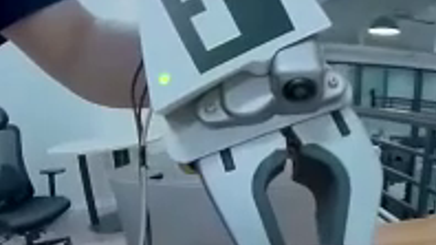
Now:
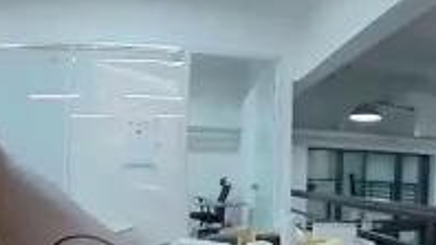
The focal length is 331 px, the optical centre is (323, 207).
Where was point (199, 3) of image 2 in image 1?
out of view
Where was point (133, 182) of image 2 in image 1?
hidden
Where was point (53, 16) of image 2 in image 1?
out of view
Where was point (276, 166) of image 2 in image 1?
hidden
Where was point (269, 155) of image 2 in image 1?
hidden
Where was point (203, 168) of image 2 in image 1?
hidden
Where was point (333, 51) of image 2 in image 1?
out of view
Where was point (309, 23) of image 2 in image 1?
out of view
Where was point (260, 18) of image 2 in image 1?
out of view
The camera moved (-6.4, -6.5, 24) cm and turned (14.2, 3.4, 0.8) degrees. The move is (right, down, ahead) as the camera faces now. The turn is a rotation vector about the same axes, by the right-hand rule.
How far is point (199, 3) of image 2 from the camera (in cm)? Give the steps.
Same point in image 1: out of view, so can't triangulate
Depth by eye: about 290.1 cm
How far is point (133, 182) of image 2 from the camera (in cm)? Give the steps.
Same point in image 1: hidden, so can't triangulate
Depth by eye: about 285.0 cm
